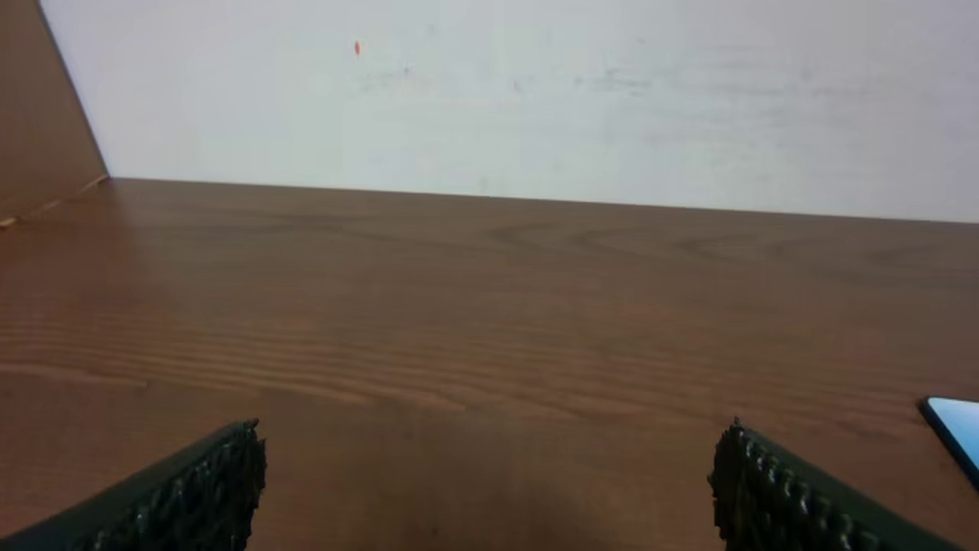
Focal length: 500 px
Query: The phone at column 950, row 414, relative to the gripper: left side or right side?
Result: To bring the tool in line with the phone at column 950, row 414, nudge it right.
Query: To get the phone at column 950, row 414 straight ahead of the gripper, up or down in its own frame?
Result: In gripper coordinates, the vertical direction toward the phone at column 950, row 414 is down.
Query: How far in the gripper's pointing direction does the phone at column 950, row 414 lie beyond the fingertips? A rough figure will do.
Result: The phone at column 950, row 414 lies ahead of the gripper tips, along the gripper axis, by 18 centimetres.
